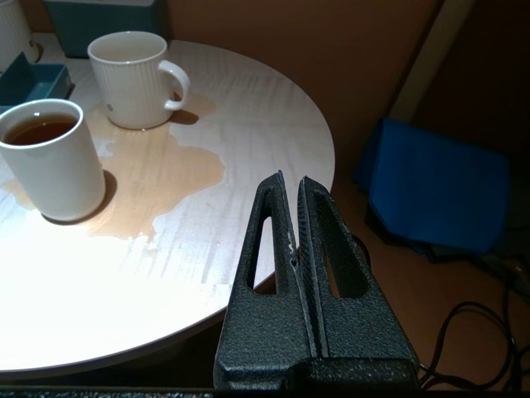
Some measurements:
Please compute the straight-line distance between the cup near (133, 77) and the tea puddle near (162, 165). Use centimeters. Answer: ~10.7 cm
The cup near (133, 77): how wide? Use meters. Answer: ~0.100 m
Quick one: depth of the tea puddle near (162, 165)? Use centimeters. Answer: ~42.2 cm
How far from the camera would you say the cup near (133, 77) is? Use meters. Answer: ~0.414 m
